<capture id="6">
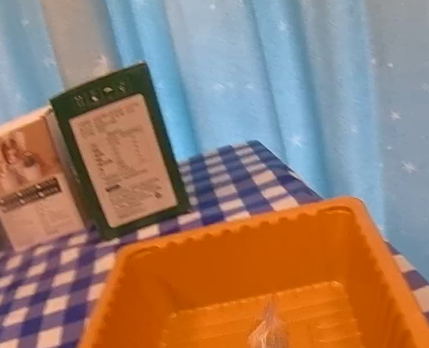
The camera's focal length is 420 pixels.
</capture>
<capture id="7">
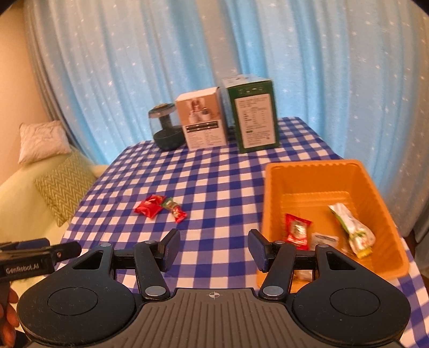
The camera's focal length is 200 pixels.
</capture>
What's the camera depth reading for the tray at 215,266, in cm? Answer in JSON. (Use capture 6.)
{"result_cm": 35.8}
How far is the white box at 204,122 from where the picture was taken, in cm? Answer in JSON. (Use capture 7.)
{"result_cm": 62.4}
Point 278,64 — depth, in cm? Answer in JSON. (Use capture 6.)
{"result_cm": 82.1}
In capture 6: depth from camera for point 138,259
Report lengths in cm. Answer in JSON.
{"result_cm": 36.4}
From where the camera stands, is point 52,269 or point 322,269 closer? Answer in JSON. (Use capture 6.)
{"result": "point 322,269"}
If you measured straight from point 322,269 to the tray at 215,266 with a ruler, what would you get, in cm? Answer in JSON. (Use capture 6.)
{"result_cm": 9.0}
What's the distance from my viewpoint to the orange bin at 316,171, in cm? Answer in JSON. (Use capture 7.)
{"result_cm": 37.5}
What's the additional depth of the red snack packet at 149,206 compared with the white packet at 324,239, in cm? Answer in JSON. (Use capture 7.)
{"result_cm": 17.4}
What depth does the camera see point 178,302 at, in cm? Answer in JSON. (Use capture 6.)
{"result_cm": 36.6}
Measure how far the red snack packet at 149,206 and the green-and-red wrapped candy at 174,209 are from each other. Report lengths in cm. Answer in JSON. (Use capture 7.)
{"result_cm": 7.0}
